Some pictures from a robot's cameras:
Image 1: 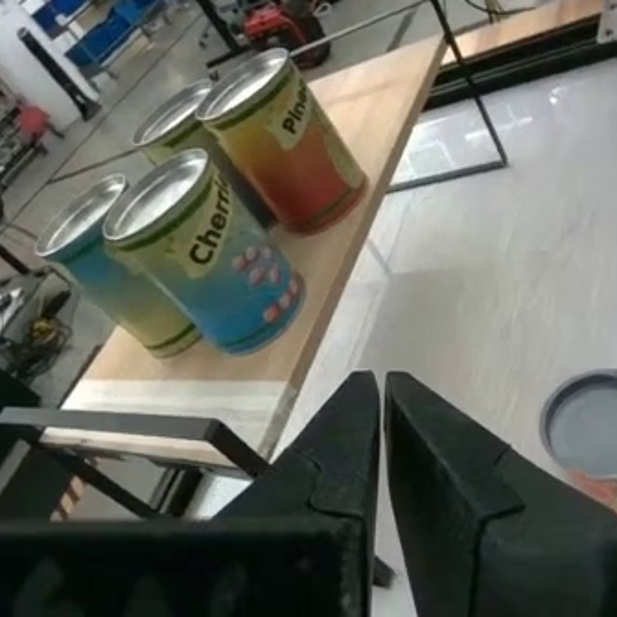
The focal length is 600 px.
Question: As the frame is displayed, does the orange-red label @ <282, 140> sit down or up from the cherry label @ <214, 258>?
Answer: up

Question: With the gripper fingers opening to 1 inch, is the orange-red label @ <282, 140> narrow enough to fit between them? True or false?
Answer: false

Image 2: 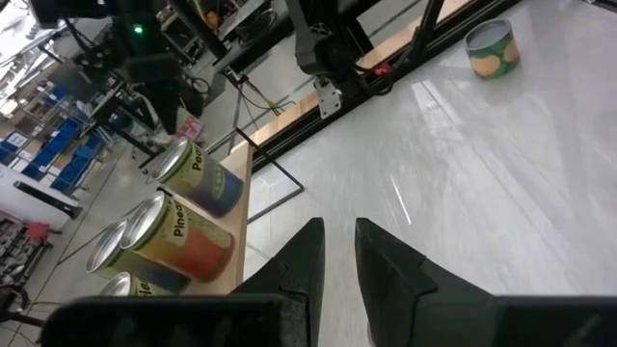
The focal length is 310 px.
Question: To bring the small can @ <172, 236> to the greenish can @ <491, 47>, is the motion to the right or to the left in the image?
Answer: right

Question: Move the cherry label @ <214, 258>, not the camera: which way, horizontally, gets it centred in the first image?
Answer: right

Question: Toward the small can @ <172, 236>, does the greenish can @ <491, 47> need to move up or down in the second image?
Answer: down

